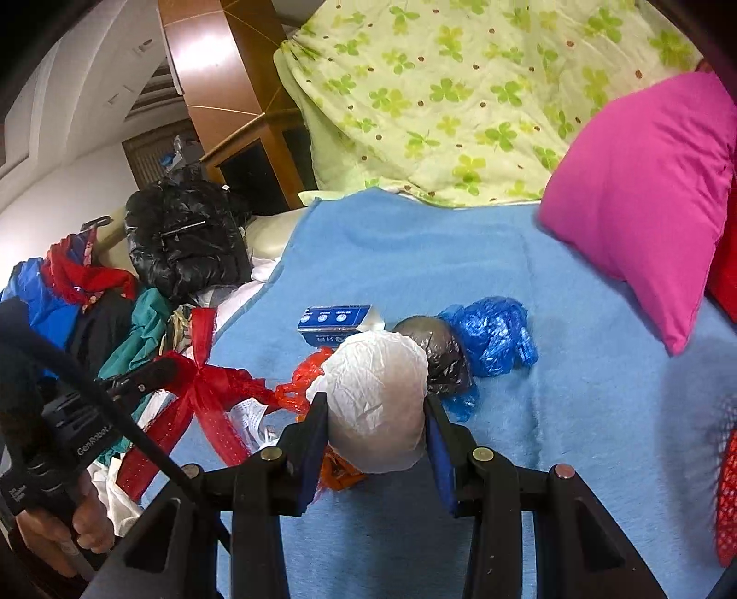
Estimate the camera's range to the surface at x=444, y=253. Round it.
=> roughly 0.45 metres
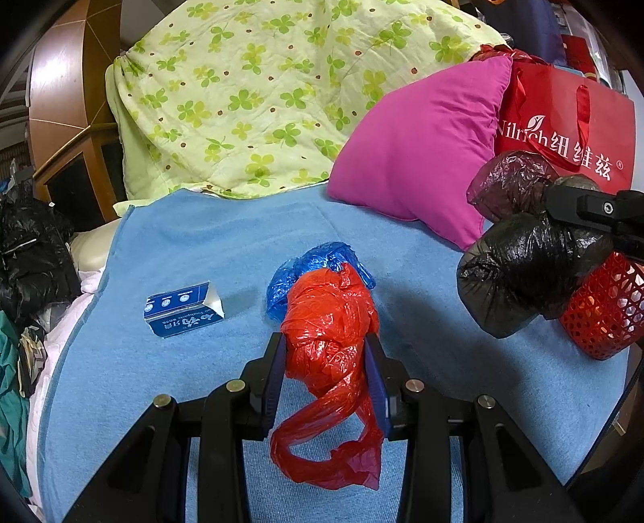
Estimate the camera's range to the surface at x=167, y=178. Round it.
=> roughly 0.77 metres
